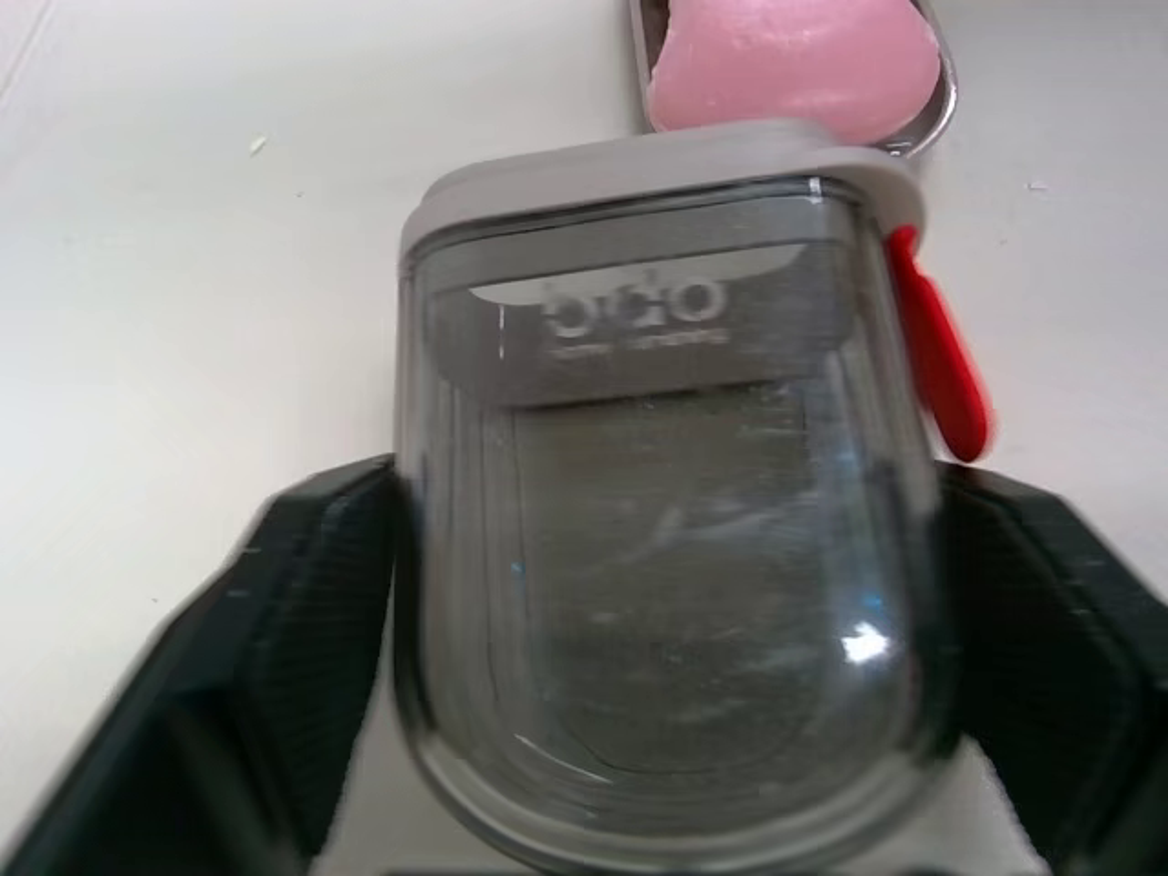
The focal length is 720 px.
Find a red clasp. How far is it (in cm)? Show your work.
Pixel: (948, 365)
Opposite edges: (885, 247), (981, 454)
Size in pixels = sqrt((981 - 885)^2 + (454 - 247)^2) = 228 px
True size ≈ 3.0 cm
Distance from the camera = focal length * true size / size in pixels = 720 * 3.0 / 228 = 9.5 cm
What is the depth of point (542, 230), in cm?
9.4
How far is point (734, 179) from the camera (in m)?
0.089
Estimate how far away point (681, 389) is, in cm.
8.7
